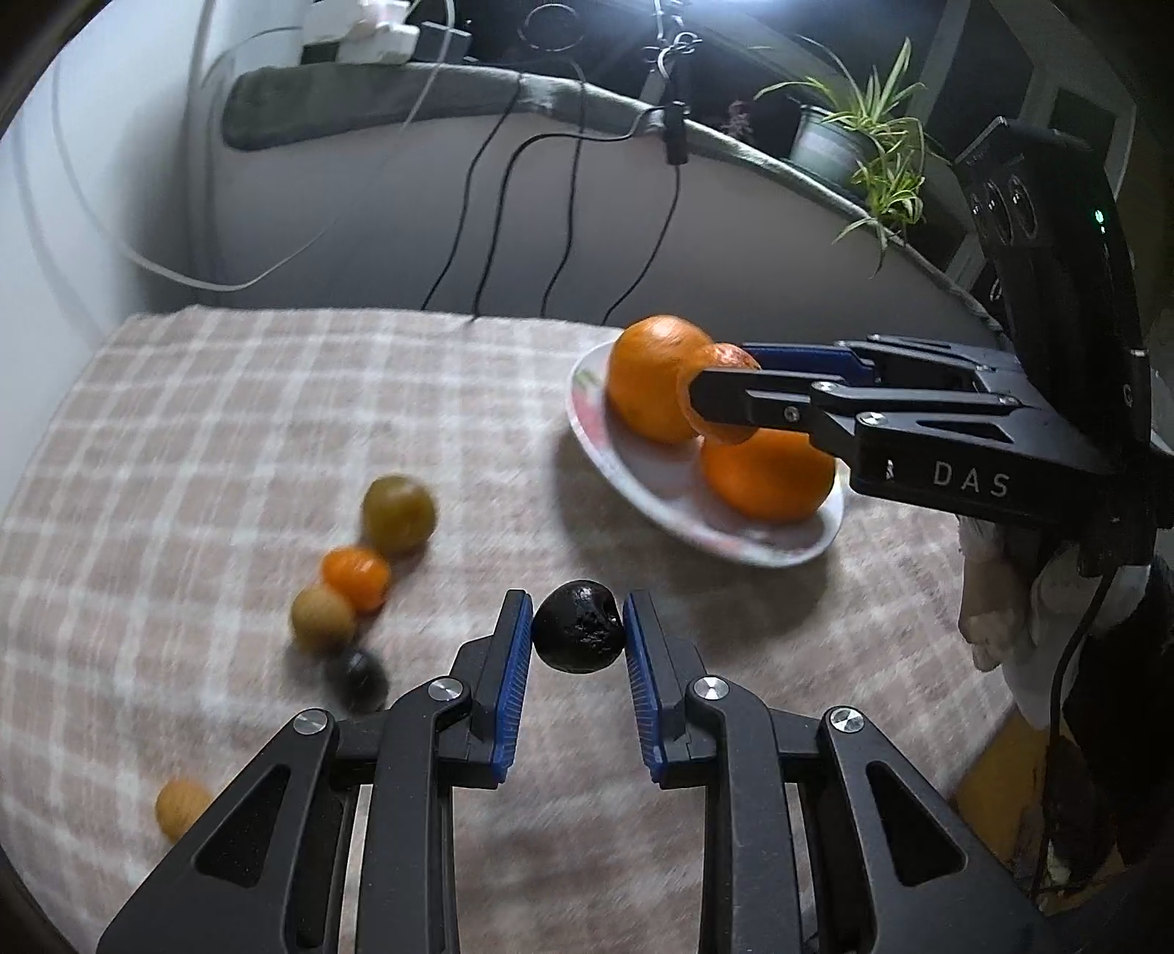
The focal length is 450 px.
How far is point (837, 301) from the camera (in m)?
0.53
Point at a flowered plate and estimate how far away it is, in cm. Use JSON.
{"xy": [658, 478], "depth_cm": 24.5}
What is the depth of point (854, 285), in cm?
50.8
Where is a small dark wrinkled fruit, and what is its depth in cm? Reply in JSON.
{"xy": [577, 630], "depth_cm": 10.6}
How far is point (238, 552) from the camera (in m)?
0.15
